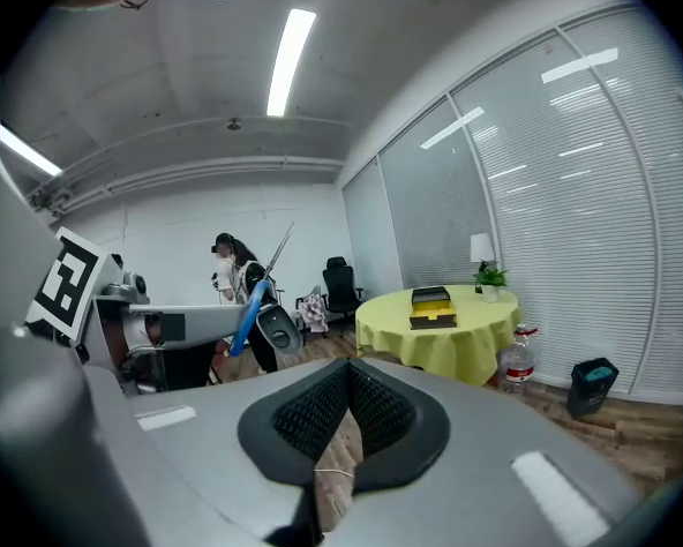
Need to know the nearer one: the container located at (x=432, y=306) or pixel (x=400, y=249). -> The container located at (x=432, y=306).
Pixel (x=275, y=211) — depth? Round it. Spell it out. -> Two hundred sixty-eight centimetres.
Check whether pixel (x=222, y=163) lies at a greater depth than pixel (x=375, y=301). Reply YES or NO. -> YES.
Which lies at a shorter distance from the camera: pixel (x=478, y=197) or pixel (x=235, y=377)? -> Pixel (x=478, y=197).
Can you tell how far pixel (x=263, y=216) is from the camera? Round it. Spell it out. -> Two hundred sixty-one centimetres.
Distance, pixel (x=478, y=197) to the container located at (x=432, y=306)? Round it. Spell it out. -> Ninety-five centimetres.
What is the distance between pixel (x=235, y=377) and pixel (x=375, y=301), measured point to point? Round it. Spell it out. -> One hundred eighty centimetres.
